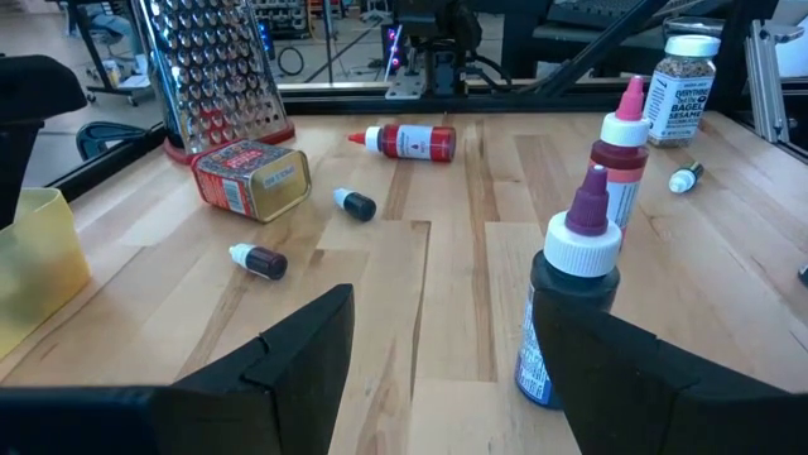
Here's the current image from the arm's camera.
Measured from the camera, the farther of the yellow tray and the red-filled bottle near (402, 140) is the red-filled bottle.
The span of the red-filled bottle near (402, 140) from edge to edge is 3.3 cm.
